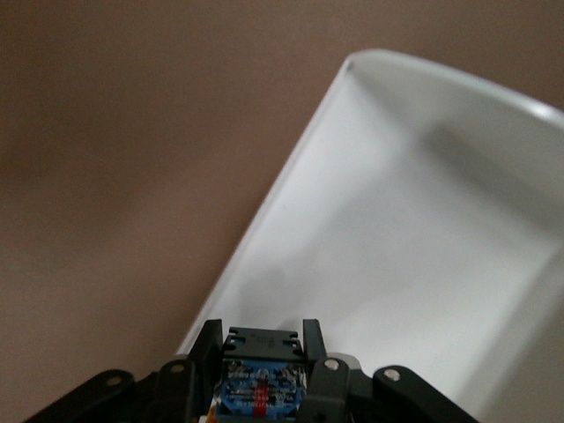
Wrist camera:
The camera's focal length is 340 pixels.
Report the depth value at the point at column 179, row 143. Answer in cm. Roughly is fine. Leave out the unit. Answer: 31
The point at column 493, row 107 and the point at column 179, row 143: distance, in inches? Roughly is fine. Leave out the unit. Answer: 10
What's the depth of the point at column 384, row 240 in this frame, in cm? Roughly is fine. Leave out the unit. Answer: 18
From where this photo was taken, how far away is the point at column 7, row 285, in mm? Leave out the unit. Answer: 308
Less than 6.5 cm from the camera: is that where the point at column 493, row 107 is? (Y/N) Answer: N.
